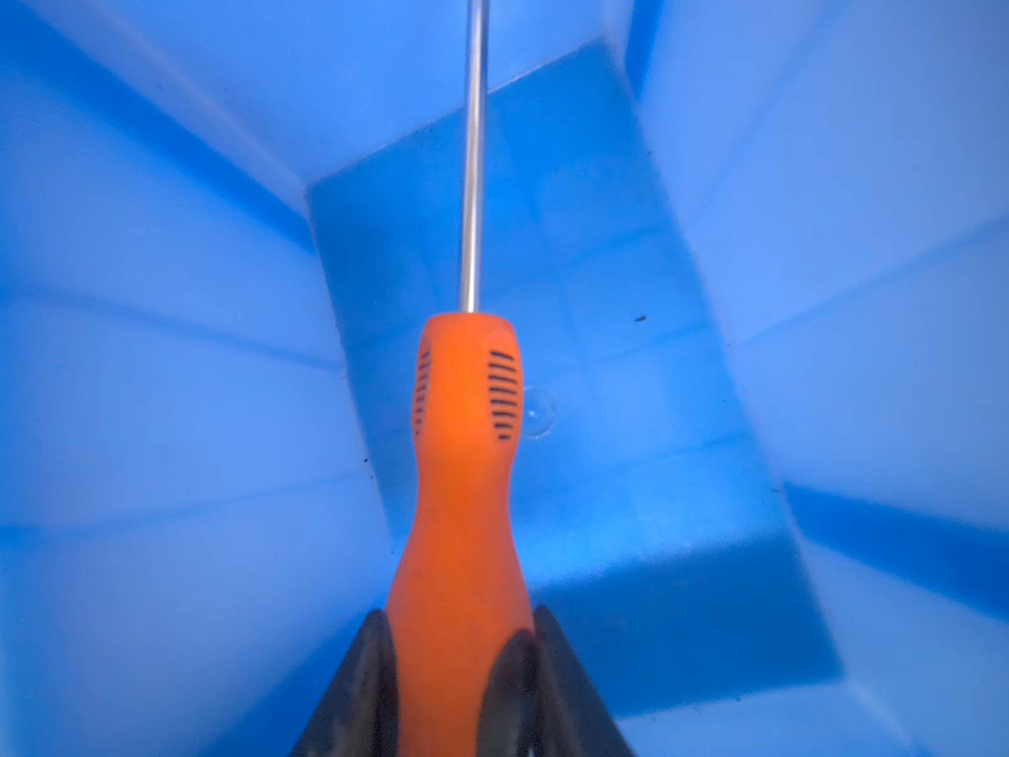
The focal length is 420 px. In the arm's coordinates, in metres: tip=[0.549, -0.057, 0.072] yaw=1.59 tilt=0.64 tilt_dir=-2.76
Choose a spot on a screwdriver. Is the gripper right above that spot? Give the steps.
Screwdriver: pixel (463, 459)
Spot straight below the gripper: (456, 631)
Error right in the image ≈ 0.007 m
Error up in the image ≈ 0.035 m
Image right, in the arm's axes = (cos(yaw), sin(yaw)) = (cos(1.59), sin(1.59)) = (-0.019, 1.000)
Image up, in the arm's axes = (-sin(yaw), cos(yaw)) = (-1.000, -0.019)
Move = error right × image right + error up × image up = 0.007 × (-0.019, 1.000) + 0.035 × (-1.000, -0.019) = (-0.035, 0.006) m
Goal = tip + move = (0.549, -0.057) + (-0.035, 0.006) = (0.514, -0.051) m
Distance to move = √((-0.035)² + 0.006²) = 0.036 m
Lined up (within 0.02 m)? 0.036 ≥ 0.02, so no
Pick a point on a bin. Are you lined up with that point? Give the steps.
Bin: pixel (125, 393)
Spot straight below the gripper: (456, 631)
Error right in the image ≈ -0.064 m
Error up in the image ≈ 0.048 m
Image right, in the arm's axes = (cos(yaw), sin(yaw)) = (cos(1.59), sin(1.59)) = (-0.019, 1.000)
Image up, in the arm's axes = (-sin(yaw), cos(yaw)) = (-1.000, -0.019)
Move = error right × image right + error up × image up = -0.064 × (-0.019, 1.000) + 0.048 × (-1.000, -0.019) = (-0.047, -0.065) m
Goal = tip + move = (0.549, -0.057) + (-0.047, -0.065) = (0.502, -0.122) m
Distance to move = √((-0.047)² + (-0.065)²) = 0.080 m
Lined up (within 0.02 m)? 0.080 ≥ 0.02, so no
